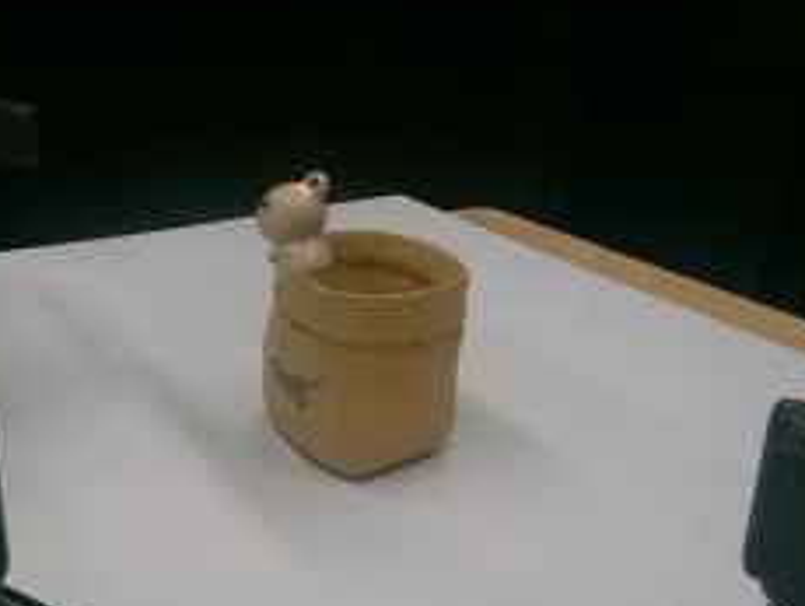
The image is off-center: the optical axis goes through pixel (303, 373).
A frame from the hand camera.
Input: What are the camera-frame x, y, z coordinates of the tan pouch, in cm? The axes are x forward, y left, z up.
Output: [26.9, -2.1, 1.3]
